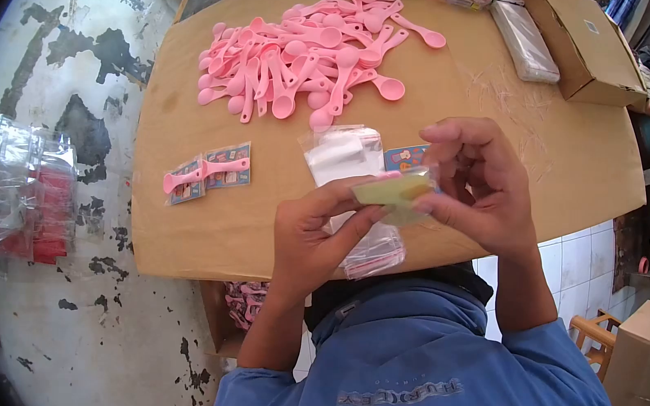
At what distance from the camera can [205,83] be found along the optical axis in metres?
0.411

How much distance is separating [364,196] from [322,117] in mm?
196

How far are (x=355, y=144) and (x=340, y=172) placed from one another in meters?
0.043

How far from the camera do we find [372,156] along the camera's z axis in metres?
0.328

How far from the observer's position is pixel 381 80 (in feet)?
1.094

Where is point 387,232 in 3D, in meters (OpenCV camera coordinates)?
(0.080, 0.038, 0.317)

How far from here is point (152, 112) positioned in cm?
45.2

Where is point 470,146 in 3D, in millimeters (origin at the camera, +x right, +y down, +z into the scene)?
(112, -44, 169)

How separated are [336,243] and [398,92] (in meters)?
0.244

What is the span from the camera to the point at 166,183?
15.99 inches

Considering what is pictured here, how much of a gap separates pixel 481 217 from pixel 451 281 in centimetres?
32.6

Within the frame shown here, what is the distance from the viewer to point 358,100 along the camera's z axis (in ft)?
1.138

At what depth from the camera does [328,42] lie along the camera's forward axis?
343mm

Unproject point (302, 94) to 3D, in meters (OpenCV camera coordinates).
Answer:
(-0.037, -0.167, 0.363)

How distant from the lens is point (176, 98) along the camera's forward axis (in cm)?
44.4

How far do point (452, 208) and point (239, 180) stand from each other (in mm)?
313

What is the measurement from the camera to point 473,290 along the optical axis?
0.432 m

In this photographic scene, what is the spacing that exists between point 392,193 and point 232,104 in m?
0.337
